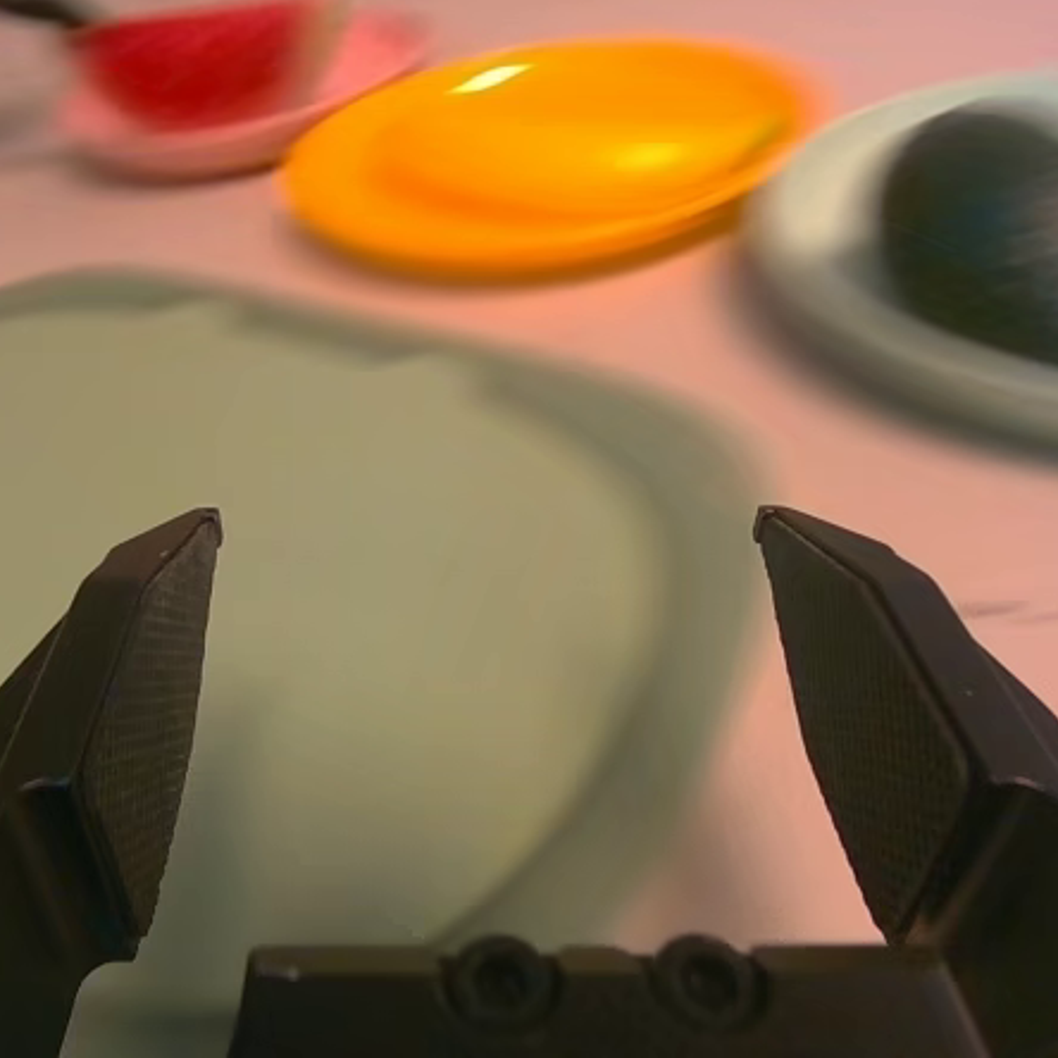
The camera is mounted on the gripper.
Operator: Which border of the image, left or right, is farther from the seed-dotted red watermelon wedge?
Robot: right
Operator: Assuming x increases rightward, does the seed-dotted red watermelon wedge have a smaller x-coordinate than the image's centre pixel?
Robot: yes
